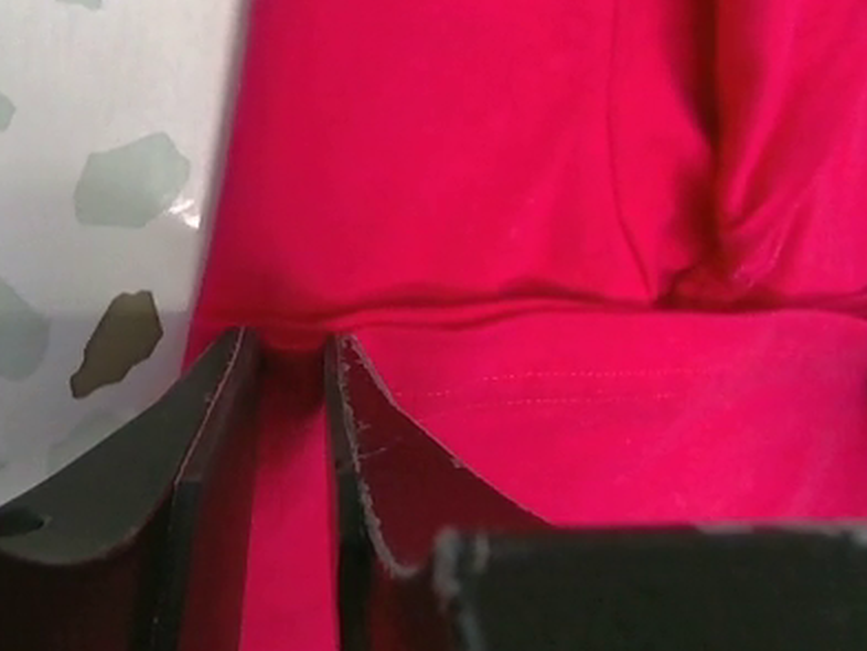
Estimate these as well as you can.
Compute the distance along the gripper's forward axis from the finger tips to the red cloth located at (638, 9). 6.6 centimeters
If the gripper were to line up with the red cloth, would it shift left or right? Right
